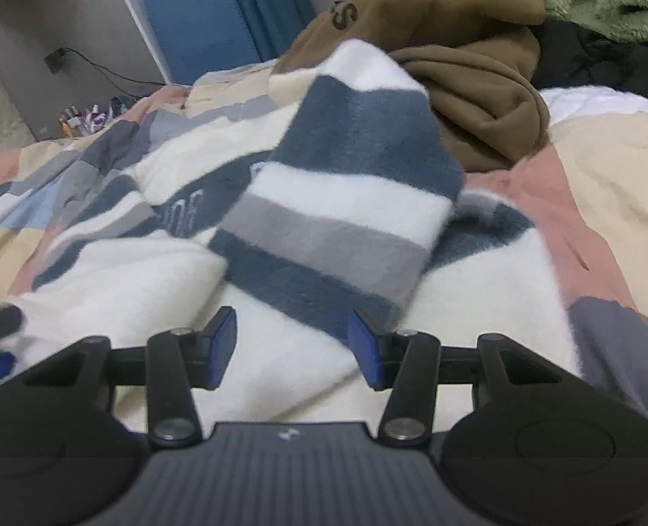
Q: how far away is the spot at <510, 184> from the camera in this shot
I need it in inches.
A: Around 11.3 in
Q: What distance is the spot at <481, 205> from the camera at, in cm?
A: Around 22.8 cm
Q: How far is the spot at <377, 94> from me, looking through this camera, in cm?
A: Around 28.1 cm
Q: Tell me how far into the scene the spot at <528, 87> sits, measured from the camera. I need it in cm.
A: Around 28.5 cm
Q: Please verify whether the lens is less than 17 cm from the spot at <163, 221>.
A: No
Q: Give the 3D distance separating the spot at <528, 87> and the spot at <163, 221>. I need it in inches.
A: Around 15.1 in
